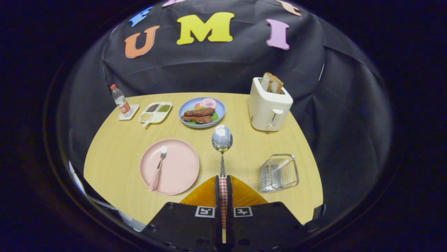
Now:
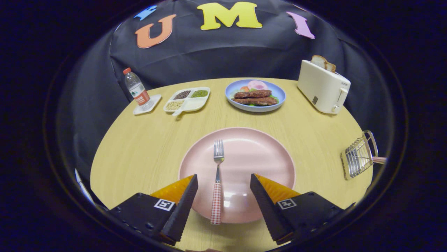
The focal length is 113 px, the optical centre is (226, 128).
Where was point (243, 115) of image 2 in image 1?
[187, 129]
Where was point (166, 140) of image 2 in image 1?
[137, 143]
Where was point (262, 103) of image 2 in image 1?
[199, 121]
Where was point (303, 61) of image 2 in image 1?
[253, 79]
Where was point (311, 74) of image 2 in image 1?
[256, 94]
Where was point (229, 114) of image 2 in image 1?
[178, 128]
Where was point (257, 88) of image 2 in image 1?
[207, 105]
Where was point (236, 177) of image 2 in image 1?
[168, 169]
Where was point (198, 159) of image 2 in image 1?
[151, 156]
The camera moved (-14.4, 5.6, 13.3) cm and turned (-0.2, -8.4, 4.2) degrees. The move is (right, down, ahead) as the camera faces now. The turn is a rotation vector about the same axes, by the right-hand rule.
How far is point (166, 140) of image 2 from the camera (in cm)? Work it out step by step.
Same point in image 1: (137, 143)
Lens distortion: too large to triangulate
Estimated depth ≈ 27.4 cm
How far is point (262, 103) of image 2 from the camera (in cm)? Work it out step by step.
Same point in image 1: (199, 121)
Lens distortion: too large to triangulate
Estimated depth ≈ 30.4 cm
